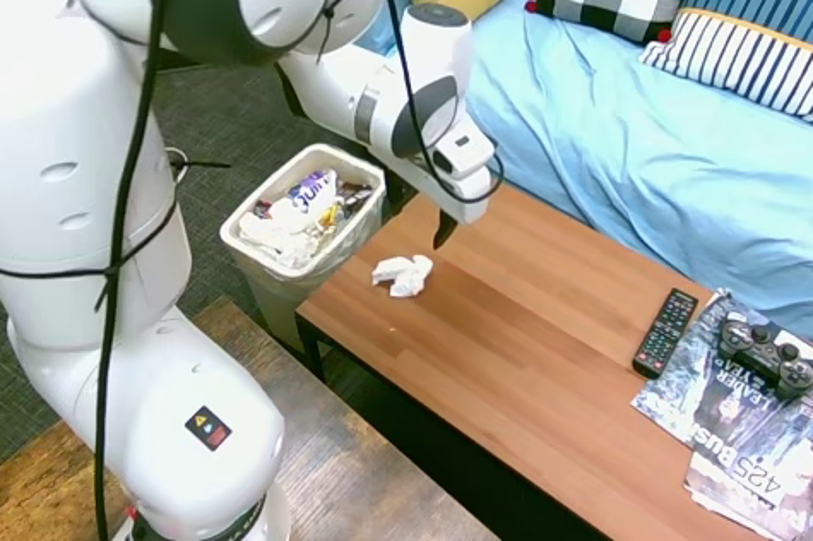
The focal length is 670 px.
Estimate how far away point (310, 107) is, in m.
0.74
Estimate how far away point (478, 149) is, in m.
0.81
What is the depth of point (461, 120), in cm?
81.8
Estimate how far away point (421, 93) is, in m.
0.69
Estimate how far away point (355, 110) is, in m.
0.71
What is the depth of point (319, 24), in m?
0.50
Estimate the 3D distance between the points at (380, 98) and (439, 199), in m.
0.22
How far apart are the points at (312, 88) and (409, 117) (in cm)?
11.5
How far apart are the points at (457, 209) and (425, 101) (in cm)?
20.1
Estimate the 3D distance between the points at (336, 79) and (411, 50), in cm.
8.6
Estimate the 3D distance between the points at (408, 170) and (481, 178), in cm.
11.7
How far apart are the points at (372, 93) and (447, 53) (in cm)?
9.6
